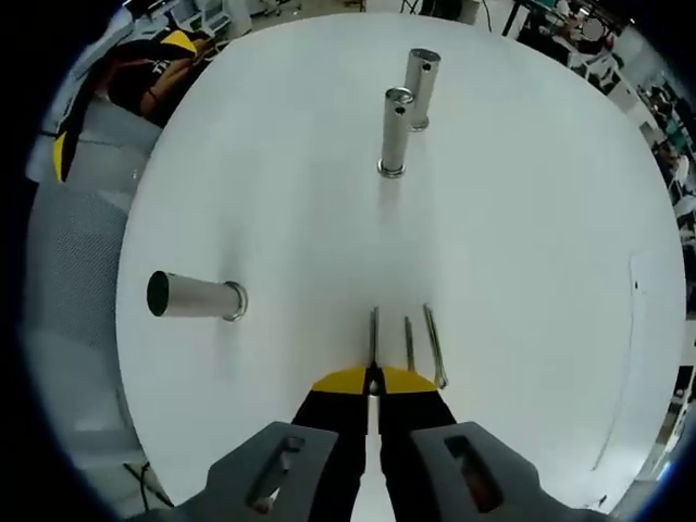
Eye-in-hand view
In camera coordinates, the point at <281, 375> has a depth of 12.0 cm.
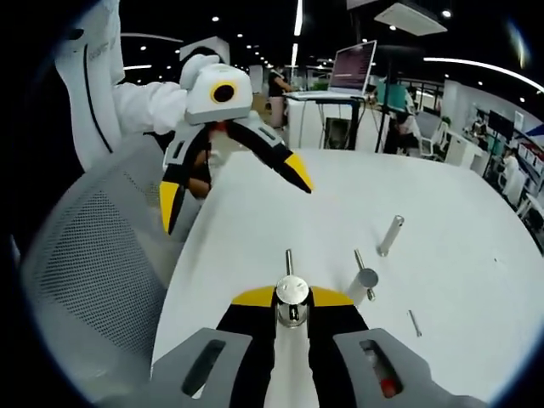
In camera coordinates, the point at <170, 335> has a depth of 12.8 cm.
